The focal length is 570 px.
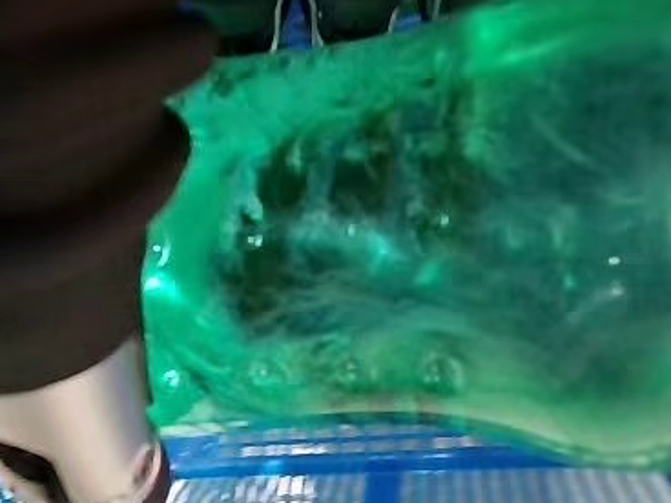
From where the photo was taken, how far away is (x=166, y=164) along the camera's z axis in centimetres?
6.3

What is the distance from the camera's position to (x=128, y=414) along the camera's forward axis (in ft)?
0.268

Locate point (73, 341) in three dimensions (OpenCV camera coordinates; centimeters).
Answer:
(-3.2, 1.1, 6.7)

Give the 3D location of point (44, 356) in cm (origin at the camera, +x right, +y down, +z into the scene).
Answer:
(-3.5, 1.3, 6.5)

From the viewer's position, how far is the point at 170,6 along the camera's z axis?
5.7cm

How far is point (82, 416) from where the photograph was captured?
7.5 centimetres

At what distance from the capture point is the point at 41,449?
77mm

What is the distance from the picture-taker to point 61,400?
71 mm

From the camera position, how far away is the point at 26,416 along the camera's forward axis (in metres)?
0.072

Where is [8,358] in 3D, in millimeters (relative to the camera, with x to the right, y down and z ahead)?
(-39, 13, 63)

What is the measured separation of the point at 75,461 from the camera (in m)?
0.080

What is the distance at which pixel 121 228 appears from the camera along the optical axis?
0.059m
